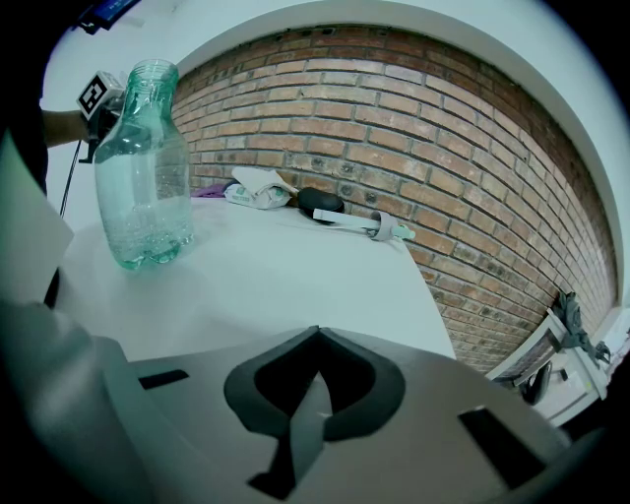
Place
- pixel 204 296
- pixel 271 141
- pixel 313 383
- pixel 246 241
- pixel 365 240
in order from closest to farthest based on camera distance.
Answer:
pixel 313 383
pixel 204 296
pixel 246 241
pixel 365 240
pixel 271 141

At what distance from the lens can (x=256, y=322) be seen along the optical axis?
0.116 m

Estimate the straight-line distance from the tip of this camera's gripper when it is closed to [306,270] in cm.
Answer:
9.3

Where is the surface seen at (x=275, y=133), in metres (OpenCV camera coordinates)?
(-0.147, -0.418, 0.409)

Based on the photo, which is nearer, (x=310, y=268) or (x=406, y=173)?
(x=310, y=268)

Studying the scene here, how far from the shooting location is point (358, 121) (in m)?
0.330

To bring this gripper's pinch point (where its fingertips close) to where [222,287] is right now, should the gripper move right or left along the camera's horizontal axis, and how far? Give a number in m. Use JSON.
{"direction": "left", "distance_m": 0.093}

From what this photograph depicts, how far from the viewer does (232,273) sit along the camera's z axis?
15.9cm

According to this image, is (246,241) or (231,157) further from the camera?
(231,157)

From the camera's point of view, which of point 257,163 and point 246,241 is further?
point 257,163

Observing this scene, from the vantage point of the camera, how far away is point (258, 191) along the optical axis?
13.87 inches

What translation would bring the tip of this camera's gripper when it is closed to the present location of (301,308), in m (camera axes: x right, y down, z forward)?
(-0.009, -0.002, 0.032)

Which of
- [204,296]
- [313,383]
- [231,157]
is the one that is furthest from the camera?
[231,157]

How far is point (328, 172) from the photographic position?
1.378ft

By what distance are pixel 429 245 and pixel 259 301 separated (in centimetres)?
50.1

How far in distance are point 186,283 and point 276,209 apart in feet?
1.108

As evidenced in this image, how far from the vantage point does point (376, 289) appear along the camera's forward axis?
0.603 ft

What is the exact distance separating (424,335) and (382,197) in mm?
385

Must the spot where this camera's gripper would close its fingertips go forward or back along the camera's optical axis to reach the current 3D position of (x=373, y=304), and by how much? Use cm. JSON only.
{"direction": "forward", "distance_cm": 5.3}

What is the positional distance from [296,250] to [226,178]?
1.871ft

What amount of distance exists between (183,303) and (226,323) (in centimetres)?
5.2

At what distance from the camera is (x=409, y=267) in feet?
0.855

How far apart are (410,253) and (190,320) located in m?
0.535

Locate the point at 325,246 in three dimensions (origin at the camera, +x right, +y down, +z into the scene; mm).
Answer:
(13, -16, 262)

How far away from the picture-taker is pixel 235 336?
10.3 centimetres

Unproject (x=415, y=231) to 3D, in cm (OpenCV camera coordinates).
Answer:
(30.3, -7.5, 40.7)

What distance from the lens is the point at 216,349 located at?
0.328 ft
